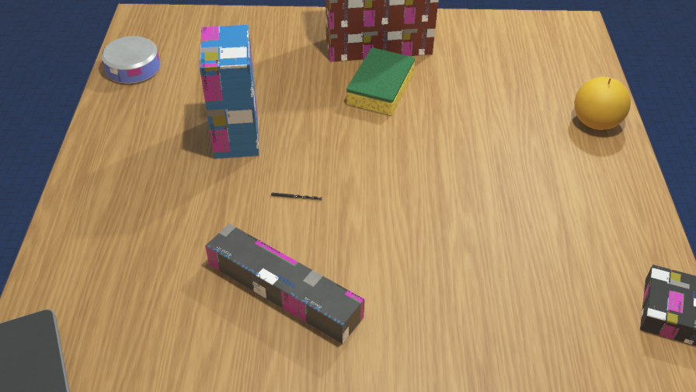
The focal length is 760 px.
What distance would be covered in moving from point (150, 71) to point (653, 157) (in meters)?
0.756

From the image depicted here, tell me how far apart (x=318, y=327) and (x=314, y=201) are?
0.202 meters

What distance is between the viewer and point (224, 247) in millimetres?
900

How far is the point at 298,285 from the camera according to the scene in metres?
0.862

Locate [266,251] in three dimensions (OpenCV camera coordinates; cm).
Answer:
(-9.7, 6.6, 89.6)

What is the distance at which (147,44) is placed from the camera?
1183 millimetres

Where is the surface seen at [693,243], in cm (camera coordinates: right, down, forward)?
(99.4, 13.5, 218.1)

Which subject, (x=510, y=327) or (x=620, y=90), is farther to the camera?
(x=620, y=90)

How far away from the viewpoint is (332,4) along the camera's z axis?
113.7 centimetres

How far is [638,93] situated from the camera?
8.686ft

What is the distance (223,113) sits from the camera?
39.38 inches

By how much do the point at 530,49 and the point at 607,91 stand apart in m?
0.215

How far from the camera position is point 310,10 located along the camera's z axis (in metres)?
1.315

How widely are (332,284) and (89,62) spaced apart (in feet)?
7.115

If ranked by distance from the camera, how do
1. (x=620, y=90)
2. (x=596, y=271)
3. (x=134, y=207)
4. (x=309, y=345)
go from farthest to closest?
1. (x=620, y=90)
2. (x=134, y=207)
3. (x=596, y=271)
4. (x=309, y=345)

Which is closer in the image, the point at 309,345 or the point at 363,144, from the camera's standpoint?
the point at 309,345

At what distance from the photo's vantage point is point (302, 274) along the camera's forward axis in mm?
873
